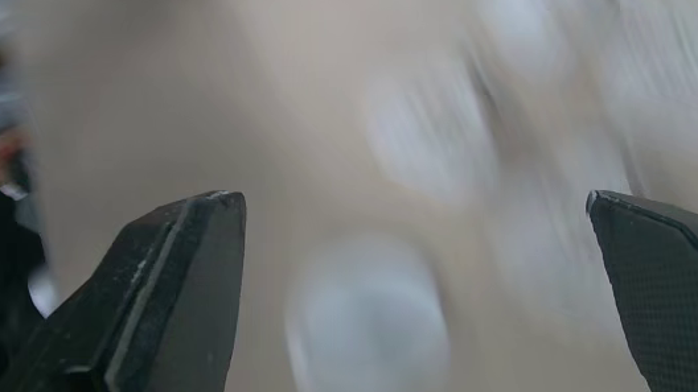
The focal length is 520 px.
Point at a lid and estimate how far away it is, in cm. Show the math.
Location: (366, 337)
Endpoints: (289, 353), (445, 323)
Size in pixels = sqrt((445 - 289)^2 + (353 - 323)^2) = 159 px
Real size ≈ 6.8 cm
Depth = focal length * real size / size in pixels = 520 * 6.8 / 159 = 22.2 cm
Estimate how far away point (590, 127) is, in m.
0.261
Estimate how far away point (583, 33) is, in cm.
30.0
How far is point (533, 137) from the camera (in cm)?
26.6
